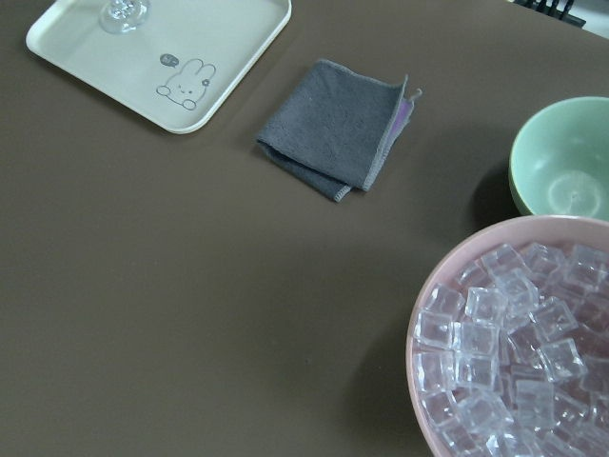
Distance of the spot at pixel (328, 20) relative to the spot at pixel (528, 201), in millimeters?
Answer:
approx 303 mm
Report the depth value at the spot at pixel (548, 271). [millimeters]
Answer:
The depth is 322 mm.
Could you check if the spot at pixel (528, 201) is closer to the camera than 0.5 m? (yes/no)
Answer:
yes
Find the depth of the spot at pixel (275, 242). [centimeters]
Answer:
The depth is 42.3 cm.
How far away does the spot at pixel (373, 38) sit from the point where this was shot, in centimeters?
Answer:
The spot at pixel (373, 38) sits about 49.5 cm away.
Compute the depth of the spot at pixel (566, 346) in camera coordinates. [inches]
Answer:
About 12.1 in from the camera.
